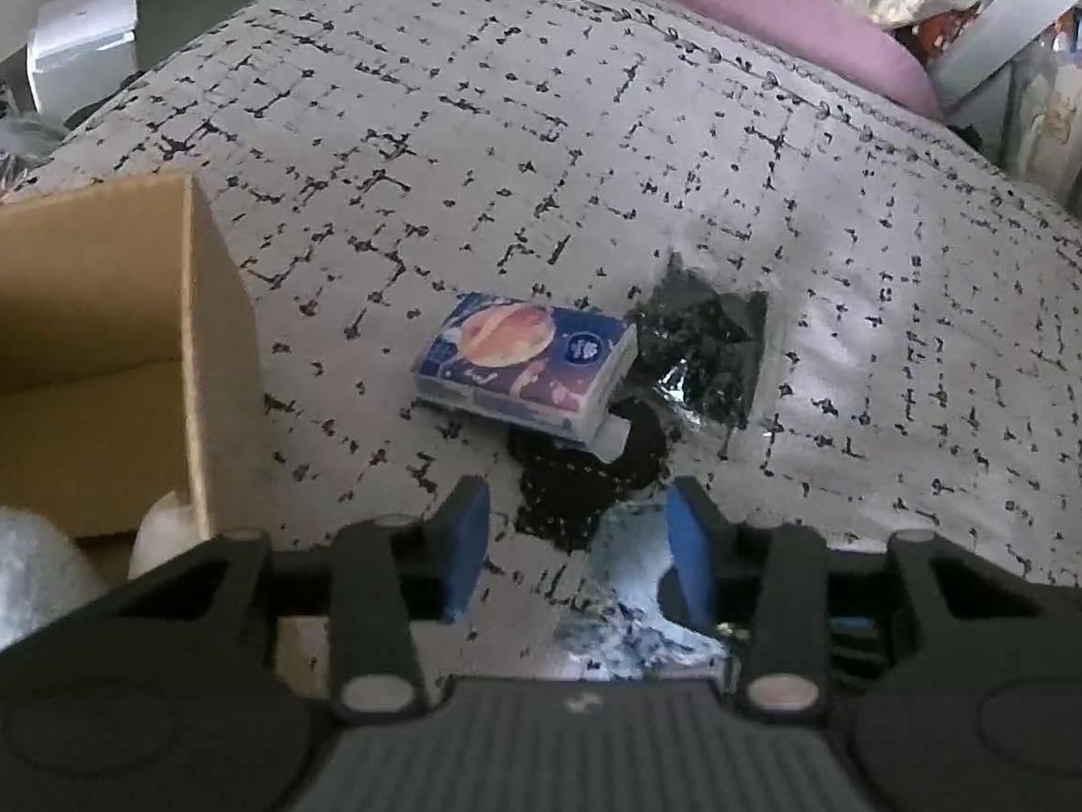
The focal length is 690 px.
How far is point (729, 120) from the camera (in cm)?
40.5
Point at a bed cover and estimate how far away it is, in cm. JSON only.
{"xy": [431, 117], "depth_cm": 35.4}
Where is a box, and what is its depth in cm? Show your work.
Position in the image: (504, 359)
Edges: (436, 335), (617, 386)
Size in the image = √((617 − 436)² + (386 − 335)²) = 188 px
Real size ≈ 7.1 cm
Distance from the camera = focal length × real size / size in the image = 690 × 7.1 / 188 = 26.1 cm
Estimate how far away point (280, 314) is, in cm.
27.2
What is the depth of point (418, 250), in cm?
30.8
